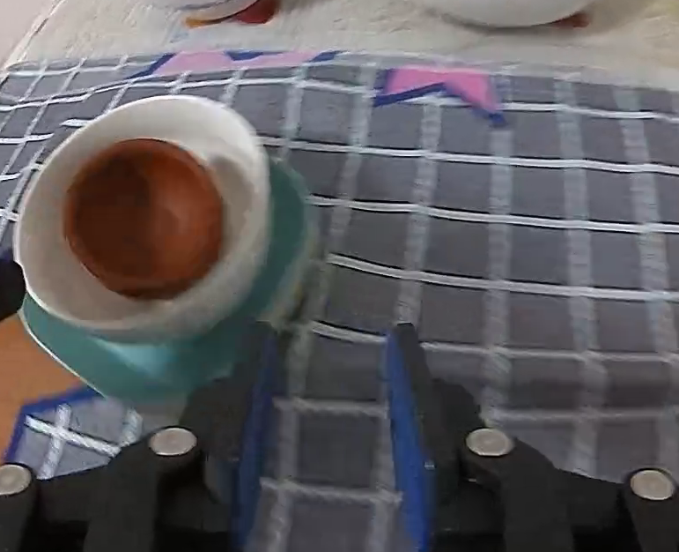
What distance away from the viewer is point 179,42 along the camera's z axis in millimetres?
387

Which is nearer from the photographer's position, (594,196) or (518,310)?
(518,310)

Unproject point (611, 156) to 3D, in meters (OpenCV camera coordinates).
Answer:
(0.159, -0.065, 0.282)

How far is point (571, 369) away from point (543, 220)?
0.289 ft

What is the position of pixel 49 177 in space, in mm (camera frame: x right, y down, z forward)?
(-141, -44, 234)

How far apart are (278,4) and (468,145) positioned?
212 millimetres

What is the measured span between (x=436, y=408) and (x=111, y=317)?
17.0 cm

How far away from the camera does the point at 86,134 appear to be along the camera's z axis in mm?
240

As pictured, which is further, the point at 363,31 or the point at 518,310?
the point at 363,31

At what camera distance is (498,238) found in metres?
0.272

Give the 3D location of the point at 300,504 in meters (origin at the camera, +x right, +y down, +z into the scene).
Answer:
(-0.016, 0.100, 0.222)

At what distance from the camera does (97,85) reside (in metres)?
0.365

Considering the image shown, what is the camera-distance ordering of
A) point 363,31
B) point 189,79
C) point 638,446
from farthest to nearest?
point 363,31, point 189,79, point 638,446

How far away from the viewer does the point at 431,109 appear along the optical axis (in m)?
0.314

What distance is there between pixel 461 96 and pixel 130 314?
0.742 ft

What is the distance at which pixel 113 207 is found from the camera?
0.769ft

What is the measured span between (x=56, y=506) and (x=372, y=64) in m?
0.311

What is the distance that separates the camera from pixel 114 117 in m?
0.242

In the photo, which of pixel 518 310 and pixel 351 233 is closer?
pixel 518 310

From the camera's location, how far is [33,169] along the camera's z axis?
31.1 centimetres

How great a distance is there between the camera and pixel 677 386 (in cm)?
20.8

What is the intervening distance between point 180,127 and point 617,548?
240 mm

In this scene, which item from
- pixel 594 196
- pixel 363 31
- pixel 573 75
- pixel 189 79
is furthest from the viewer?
pixel 363 31
